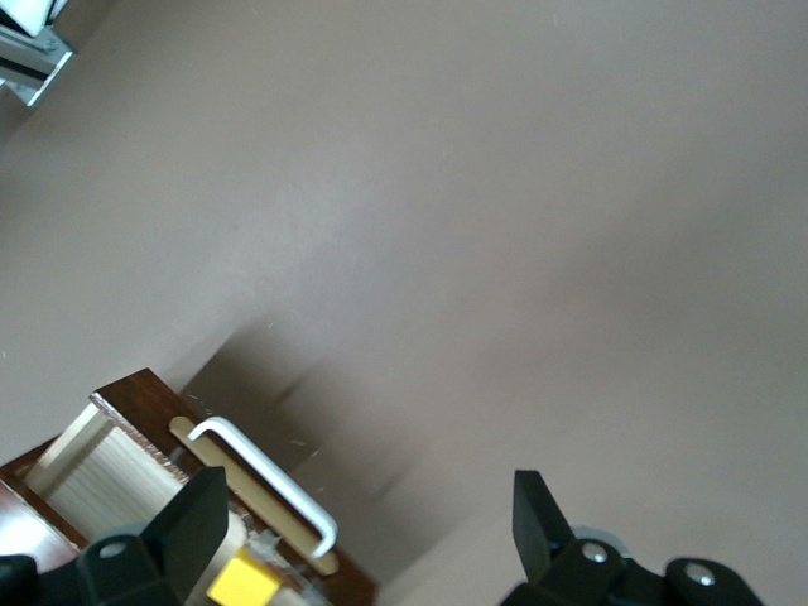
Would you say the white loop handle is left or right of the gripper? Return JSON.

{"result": "left"}

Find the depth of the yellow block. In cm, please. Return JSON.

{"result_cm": 44.6}

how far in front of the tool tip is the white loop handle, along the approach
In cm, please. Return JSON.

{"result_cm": 27.3}

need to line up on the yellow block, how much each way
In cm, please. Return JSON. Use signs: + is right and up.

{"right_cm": -13.6, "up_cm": -22.9}

